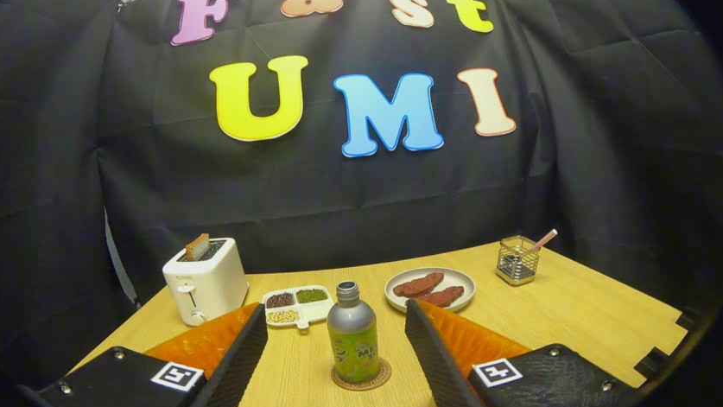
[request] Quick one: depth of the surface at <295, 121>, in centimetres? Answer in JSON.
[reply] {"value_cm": 79.6}
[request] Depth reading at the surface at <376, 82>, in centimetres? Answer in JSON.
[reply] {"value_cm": 82.6}
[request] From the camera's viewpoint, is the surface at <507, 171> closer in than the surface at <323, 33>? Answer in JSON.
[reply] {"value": false}
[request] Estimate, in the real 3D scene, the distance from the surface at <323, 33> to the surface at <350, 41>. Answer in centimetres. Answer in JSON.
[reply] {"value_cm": 9.5}
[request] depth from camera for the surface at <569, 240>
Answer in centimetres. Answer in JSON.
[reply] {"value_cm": 82.9}
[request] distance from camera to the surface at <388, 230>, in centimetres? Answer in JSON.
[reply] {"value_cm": 88.6}
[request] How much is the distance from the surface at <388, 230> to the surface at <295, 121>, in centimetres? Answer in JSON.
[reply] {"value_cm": 47.8}
